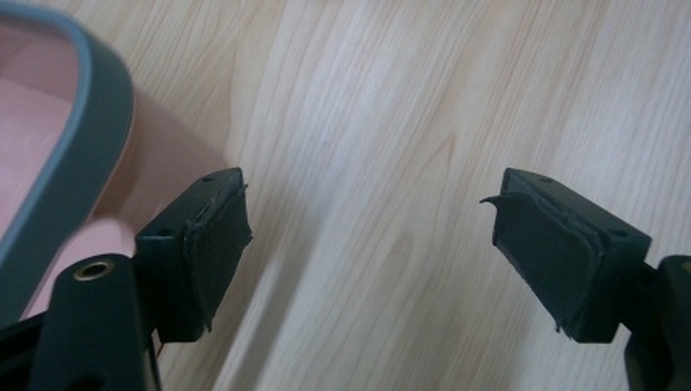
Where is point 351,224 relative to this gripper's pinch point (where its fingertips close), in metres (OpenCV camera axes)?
(-0.007, 0.007, 0.049)

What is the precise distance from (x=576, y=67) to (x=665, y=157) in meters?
0.051

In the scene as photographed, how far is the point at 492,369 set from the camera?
0.132m

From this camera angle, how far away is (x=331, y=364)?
14.7 cm

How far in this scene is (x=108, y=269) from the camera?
0.069 m

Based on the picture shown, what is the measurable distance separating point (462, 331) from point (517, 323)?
21mm

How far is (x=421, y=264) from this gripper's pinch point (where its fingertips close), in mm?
48

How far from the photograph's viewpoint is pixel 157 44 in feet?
0.747

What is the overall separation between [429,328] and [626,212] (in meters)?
0.088

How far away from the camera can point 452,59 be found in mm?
172

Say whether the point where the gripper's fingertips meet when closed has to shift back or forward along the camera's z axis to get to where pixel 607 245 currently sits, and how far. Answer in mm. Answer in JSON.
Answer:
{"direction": "back", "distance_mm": 46}

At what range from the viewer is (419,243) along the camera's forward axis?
152 millimetres

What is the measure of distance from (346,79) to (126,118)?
0.109m

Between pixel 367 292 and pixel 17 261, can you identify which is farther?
pixel 367 292

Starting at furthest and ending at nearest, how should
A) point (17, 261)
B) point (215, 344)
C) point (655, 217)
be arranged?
point (215, 344)
point (655, 217)
point (17, 261)

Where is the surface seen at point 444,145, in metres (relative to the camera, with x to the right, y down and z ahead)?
(0.046, -0.022, 0.161)

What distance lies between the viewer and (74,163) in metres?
0.096

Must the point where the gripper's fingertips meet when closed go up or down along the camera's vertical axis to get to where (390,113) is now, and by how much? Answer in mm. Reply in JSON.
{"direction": "up", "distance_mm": 46}

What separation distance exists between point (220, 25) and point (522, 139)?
0.610 ft

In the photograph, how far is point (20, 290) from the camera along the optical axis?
0.094 metres

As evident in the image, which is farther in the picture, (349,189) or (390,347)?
(349,189)

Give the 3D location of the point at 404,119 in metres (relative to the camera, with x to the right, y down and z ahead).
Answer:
(0.029, -0.036, 0.169)

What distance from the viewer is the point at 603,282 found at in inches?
2.70

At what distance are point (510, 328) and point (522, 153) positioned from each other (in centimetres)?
7.2

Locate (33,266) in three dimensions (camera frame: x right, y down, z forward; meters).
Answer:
(-0.083, 0.019, 0.094)

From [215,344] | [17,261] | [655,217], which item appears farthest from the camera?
[215,344]

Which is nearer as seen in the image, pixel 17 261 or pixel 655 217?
pixel 17 261
